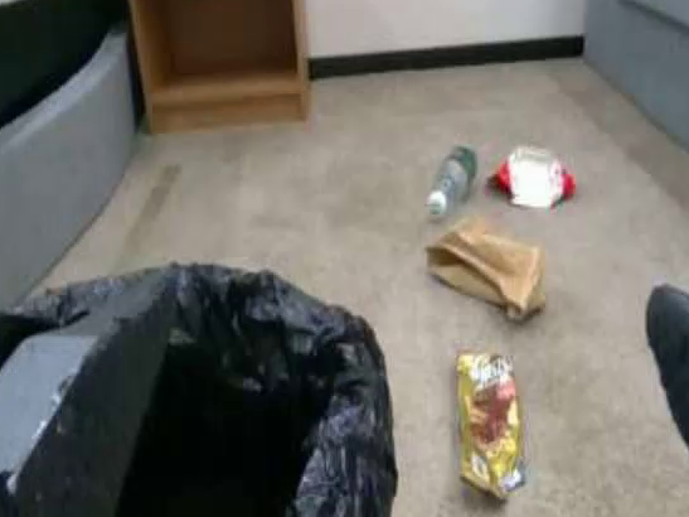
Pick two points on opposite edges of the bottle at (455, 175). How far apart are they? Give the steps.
Real size ≈ 13.6 cm
Edge pixels: (438, 218), (466, 148)
Apparent size = √((466 − 438)² + (218 − 148)²) = 75 px
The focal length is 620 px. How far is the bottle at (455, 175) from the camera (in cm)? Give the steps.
Depth = focal length × real size / apparent size = 620 × 13.6 / 75 = 112.4 cm
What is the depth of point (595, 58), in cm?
173.3
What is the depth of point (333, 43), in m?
1.797
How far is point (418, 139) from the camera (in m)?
1.392
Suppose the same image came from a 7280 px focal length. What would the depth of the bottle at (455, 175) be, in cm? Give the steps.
Depth = focal length × real size / apparent size = 7280 × 13.6 / 75 = 1320.1 cm
